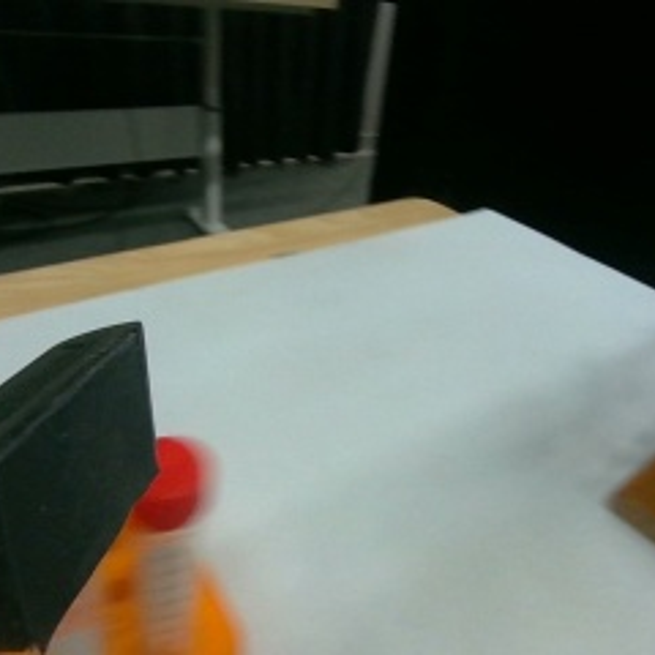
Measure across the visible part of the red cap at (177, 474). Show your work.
True size ≈ 2.1 cm
Opposite edges: (161, 528), (189, 439)
Apparent size = √((189 - 161)² + (528 - 439)²) = 93 px
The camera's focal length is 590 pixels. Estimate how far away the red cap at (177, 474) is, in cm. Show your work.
Depth = focal length × true size / apparent size = 590 × 2.1 / 93 = 13.3 cm
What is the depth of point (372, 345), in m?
0.41
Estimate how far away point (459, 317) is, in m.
0.46
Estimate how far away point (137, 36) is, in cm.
179.9
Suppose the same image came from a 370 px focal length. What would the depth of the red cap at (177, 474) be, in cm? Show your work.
Depth = focal length × true size / apparent size = 370 × 2.1 / 93 = 8.4 cm
